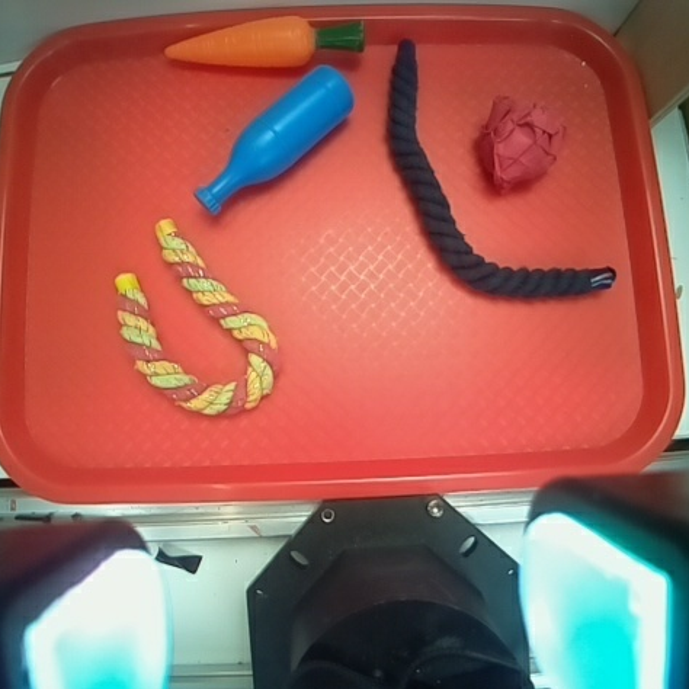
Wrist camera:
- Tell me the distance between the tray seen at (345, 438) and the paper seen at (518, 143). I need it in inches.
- It comes to 8.1 in.
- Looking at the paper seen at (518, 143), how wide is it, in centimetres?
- I'd say 4.8 cm.
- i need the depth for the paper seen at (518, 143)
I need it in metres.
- I'd estimate 0.284 m.
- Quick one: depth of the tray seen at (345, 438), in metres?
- 0.285 m from the camera.
